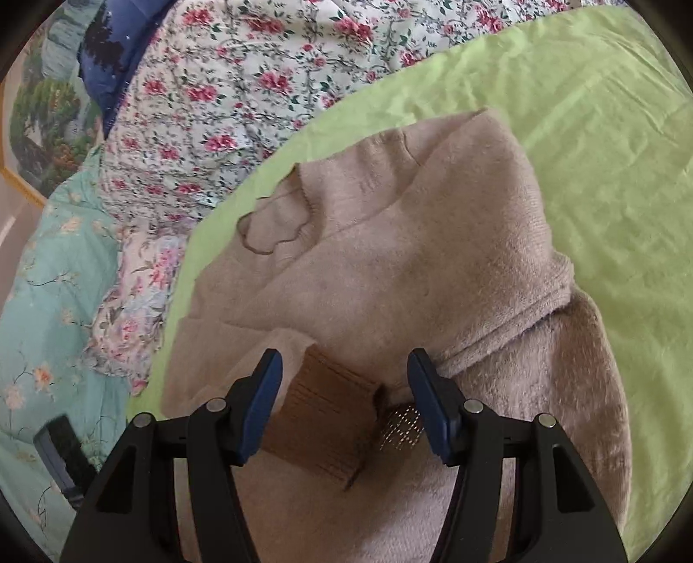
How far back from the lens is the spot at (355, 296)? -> Estimated at 18.8 cm.
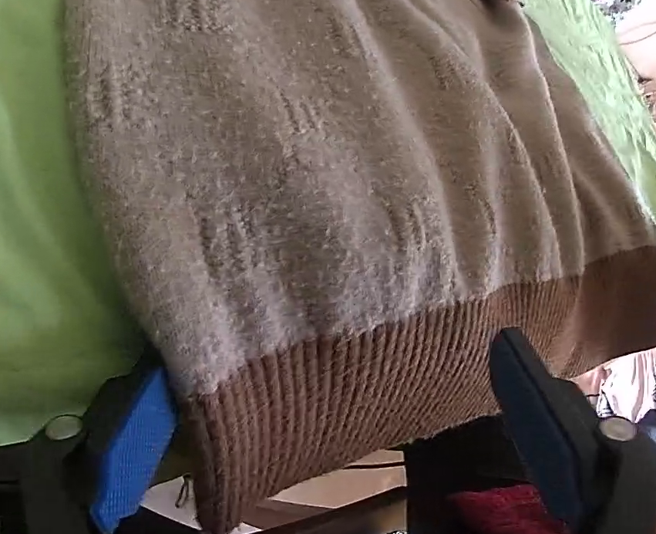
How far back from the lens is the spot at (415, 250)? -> Estimated at 15.0 cm.
